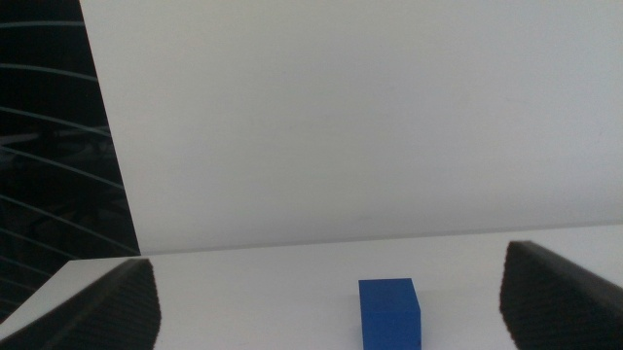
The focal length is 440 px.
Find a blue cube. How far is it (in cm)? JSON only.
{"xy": [387, 297], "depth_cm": 38.1}
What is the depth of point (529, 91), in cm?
56.5
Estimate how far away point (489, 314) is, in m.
0.42
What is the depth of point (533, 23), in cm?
53.7
